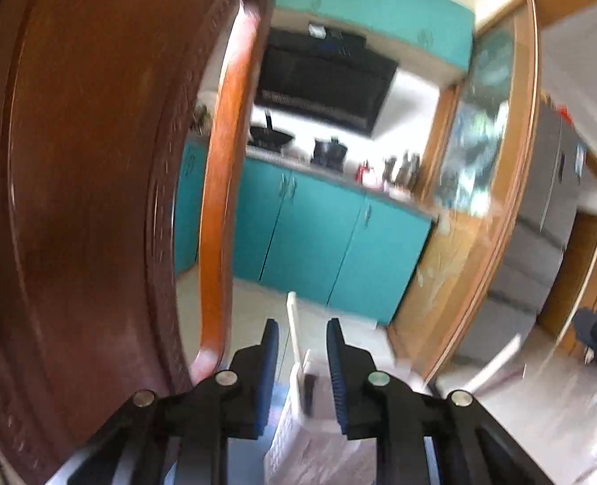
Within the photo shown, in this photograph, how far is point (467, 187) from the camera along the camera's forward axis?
3.946 feet

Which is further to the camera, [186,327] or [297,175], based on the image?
[297,175]

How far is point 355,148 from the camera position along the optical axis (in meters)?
1.848

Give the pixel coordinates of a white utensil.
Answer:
(293, 328)

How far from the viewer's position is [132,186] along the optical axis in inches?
4.87

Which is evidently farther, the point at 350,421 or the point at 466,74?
the point at 466,74

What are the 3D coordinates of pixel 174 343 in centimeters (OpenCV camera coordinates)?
(-9.2, 7.3, 17.8)

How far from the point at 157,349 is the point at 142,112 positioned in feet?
0.492

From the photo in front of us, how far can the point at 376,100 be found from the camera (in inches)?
62.95

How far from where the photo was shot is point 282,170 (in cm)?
145.4

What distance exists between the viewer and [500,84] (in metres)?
0.961

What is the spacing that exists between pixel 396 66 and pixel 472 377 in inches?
77.85

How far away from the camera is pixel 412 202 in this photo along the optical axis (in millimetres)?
1486

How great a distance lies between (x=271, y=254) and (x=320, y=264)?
28.1 centimetres

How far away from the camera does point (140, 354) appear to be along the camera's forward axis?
143 mm

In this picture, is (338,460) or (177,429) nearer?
(177,429)

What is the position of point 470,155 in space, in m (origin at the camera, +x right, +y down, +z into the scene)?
(0.935, -0.489, 1.233)

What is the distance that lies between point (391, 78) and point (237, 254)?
146.6cm
